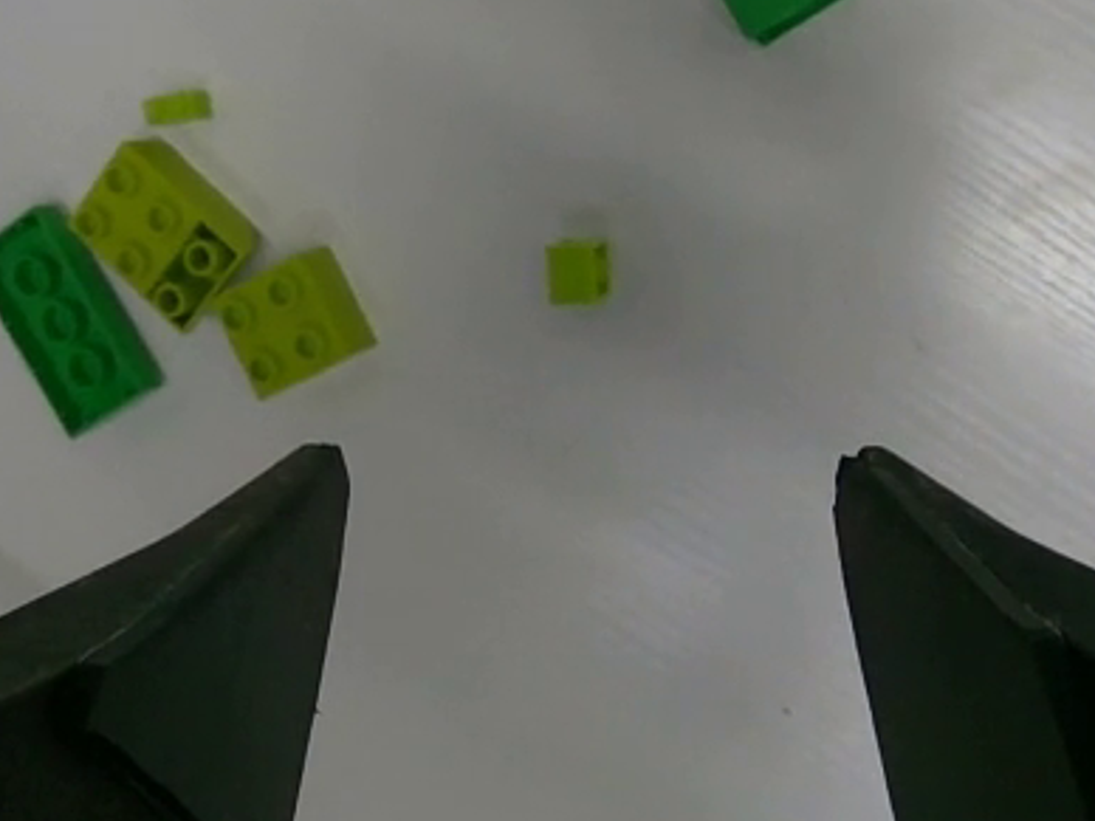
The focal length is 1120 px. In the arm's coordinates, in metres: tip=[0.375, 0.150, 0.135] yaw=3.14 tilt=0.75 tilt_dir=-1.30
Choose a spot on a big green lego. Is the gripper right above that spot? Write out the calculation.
Big green lego: pixel (55, 300)
Going straight down, the gripper lands at: (732, 312)
Gap right in the picture ≈ -0.201 m
Gap up in the picture ≈ 0.000 m
Picture right, in the arm's axes = (cos(yaw), sin(yaw)) = (cos(3.14), sin(3.14)) = (-1.000, 0.002)
Picture up, in the arm's axes = (-sin(yaw), cos(yaw)) = (-0.002, -1.000)
Move = gap right × picture right + gap up × picture up = -0.201 × (-1.000, 0.002) + 0.000 × (-0.002, -1.000) = (0.201, 0.000) m
Target = tip + move = (0.375, 0.150) + (0.201, 0.000) = (0.576, 0.150) m
Length of the move = √(0.201² + 0.000²) = 0.201 m
Lined up (within 0.02 m)? 0.201 ≥ 0.02, so no
